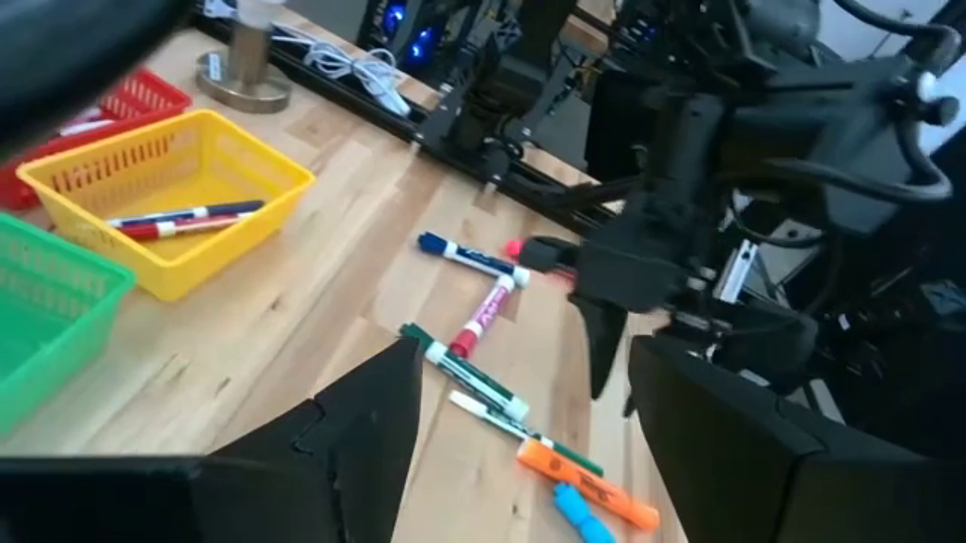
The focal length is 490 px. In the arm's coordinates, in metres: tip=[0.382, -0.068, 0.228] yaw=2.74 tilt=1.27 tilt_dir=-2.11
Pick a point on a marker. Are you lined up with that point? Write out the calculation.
Marker: at (433, 246)
Going straight down, the gripper lands: below the picture
Error right in the picture ≈ 0.020 m
Error up in the picture ≈ 0.326 m
Picture right, in the arm's axes = (cos(yaw), sin(yaw)) = (cos(2.74), sin(2.74)) = (-0.920, 0.391)
Picture up, in the arm's axes = (-sin(yaw), cos(yaw)) = (-0.391, -0.920)
Move = error right · picture right + error up · picture up = 0.020 · (-0.920, 0.391) + 0.326 · (-0.391, -0.920) = (-0.146, -0.292) m
Goal = tip + move = (0.382, -0.068) + (-0.146, -0.292) = (0.236, -0.360) m
Length of the move = √((-0.146)² + (-0.292)²) = 0.326 m
Lined up (within 0.02 m)? 0.326 ≥ 0.02, so no
